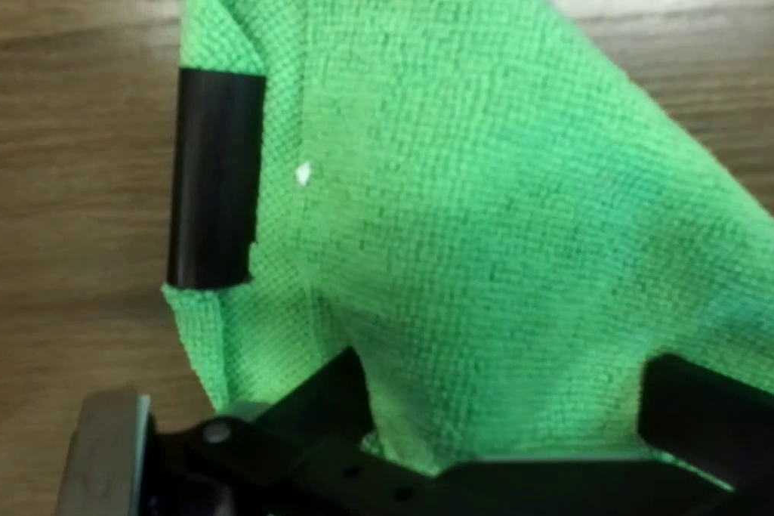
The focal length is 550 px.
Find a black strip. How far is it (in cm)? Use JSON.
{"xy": [215, 181], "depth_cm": 12.5}
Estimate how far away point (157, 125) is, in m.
0.132
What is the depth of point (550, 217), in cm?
12.7
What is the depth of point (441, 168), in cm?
12.3
